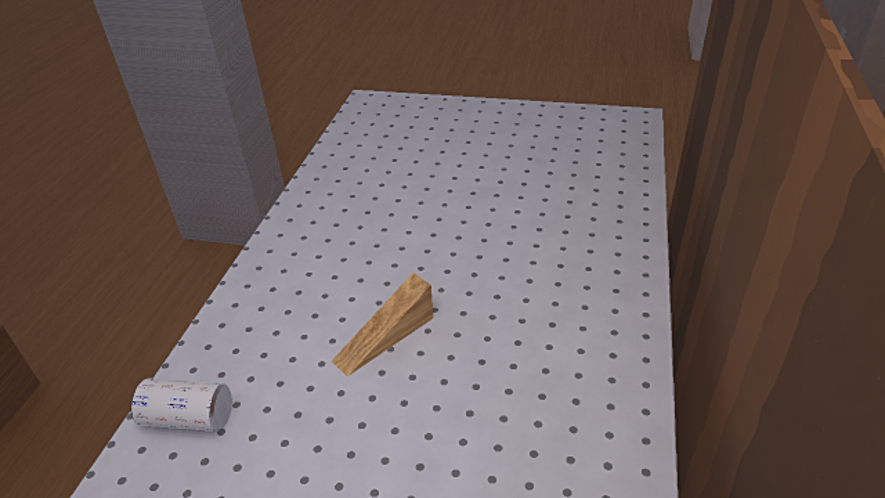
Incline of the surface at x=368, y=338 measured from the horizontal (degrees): 23
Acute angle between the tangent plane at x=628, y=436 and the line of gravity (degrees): 90
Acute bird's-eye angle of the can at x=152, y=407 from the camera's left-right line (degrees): 7
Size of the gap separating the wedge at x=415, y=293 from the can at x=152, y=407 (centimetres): 15.6
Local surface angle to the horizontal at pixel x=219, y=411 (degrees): 88
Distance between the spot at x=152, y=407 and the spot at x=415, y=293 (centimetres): 41.0
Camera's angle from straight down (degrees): 50
